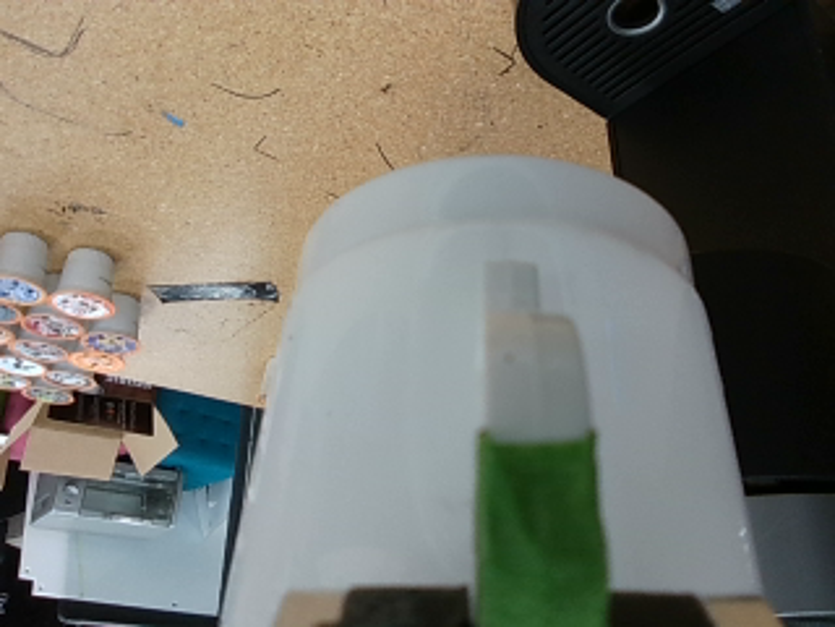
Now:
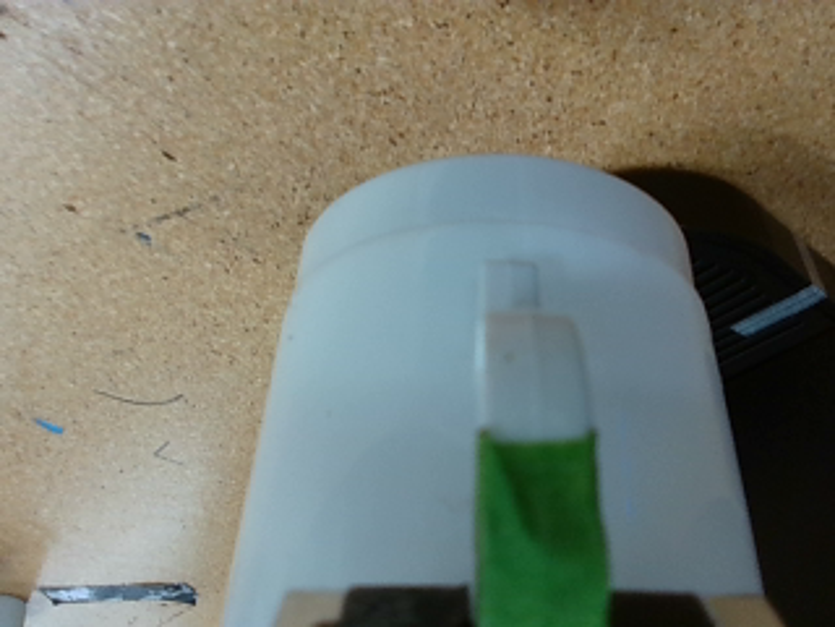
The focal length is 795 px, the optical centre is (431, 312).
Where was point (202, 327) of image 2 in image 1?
[298, 21]
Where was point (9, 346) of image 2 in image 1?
[148, 39]
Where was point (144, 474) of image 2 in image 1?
[245, 168]
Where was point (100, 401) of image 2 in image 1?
[215, 93]
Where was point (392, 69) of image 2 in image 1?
out of view
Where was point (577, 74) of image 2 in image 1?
out of view
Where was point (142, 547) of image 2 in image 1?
[237, 244]
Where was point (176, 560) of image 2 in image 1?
[264, 257]
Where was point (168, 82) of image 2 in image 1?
out of view
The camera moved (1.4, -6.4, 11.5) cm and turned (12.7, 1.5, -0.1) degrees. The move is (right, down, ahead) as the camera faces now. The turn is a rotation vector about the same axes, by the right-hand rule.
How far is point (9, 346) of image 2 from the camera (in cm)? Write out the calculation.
Match in image 1: (148, 39)
Lens distortion: small
Without the rotation = (148, 39) rotated by (-12.7, -1.5, 0.1) degrees = (139, 223)
Parallax in x = 139 - 9 = 130 px
Pixels from centre = 139 - 431 = -292 px
Depth = (focal length * move right - pixels from centre * move ahead) / parallax = (795 * 1.4 - (-292) * 11.5) / 130 = (1113 - (-3358)) / 130 = 4471 / 130 = 34.4 cm
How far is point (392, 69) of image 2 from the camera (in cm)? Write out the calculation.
Match in image 1: out of view, so can't triangulate
Estimated depth ~ 24.3 cm
